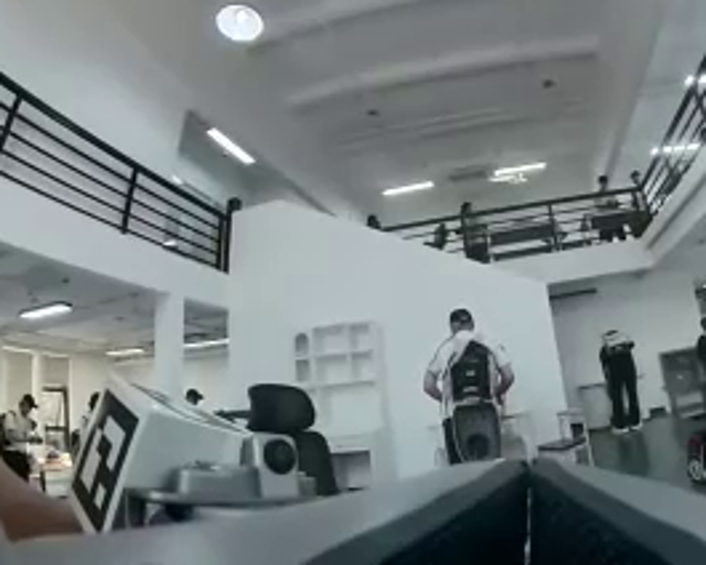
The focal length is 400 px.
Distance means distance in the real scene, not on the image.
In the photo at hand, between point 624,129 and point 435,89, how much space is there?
3393 millimetres

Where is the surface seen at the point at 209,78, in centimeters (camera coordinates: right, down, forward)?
(-217.4, -274.2, 564.0)

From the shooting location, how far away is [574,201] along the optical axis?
5463 millimetres

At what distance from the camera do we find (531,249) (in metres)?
5.648

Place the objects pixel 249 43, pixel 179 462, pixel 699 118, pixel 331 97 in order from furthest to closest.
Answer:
pixel 331 97 > pixel 249 43 > pixel 699 118 > pixel 179 462

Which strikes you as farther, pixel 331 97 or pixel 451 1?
pixel 331 97

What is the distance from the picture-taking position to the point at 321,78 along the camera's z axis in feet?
20.795

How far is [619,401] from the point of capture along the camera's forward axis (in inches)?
181.49

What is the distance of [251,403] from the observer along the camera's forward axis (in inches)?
57.24

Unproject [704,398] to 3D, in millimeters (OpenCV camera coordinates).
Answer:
(5158, 1961, 4412)

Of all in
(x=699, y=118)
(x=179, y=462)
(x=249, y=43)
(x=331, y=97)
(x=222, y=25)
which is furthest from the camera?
(x=331, y=97)

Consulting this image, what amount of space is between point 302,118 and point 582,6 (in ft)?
16.367

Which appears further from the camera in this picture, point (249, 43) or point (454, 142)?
point (454, 142)

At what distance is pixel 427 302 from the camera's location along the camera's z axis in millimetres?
4387

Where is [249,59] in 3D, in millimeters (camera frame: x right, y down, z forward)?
(-1772, -3271, 6040)

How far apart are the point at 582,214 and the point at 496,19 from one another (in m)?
3.261

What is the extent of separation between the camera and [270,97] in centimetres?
669.0

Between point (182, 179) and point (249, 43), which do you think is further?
point (182, 179)

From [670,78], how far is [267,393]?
701.1 centimetres

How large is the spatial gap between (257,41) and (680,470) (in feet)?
24.112

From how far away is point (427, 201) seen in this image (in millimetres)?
8820

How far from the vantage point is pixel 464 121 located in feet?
22.852

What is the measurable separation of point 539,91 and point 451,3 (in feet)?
7.702
